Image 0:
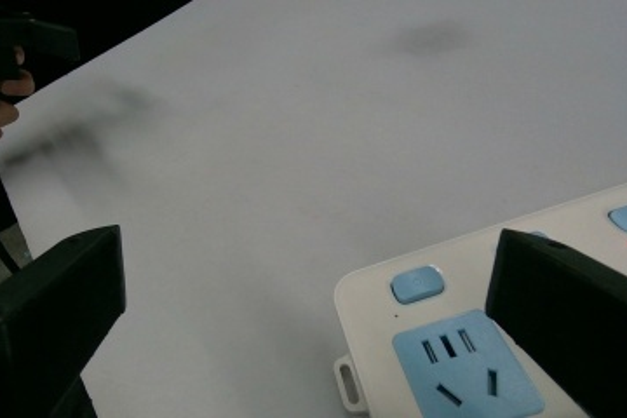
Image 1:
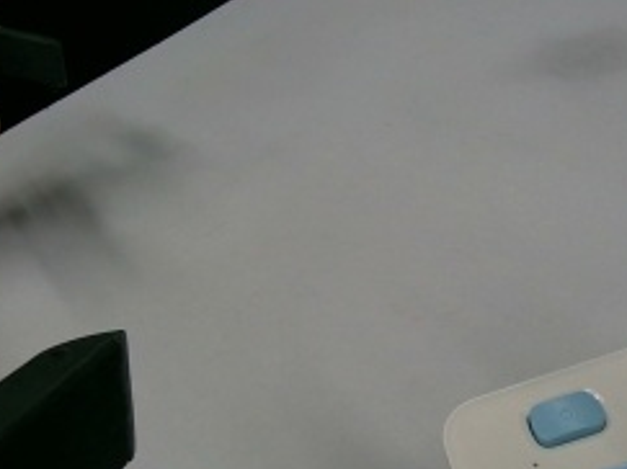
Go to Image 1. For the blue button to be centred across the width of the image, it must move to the left.
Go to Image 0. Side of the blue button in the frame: right.
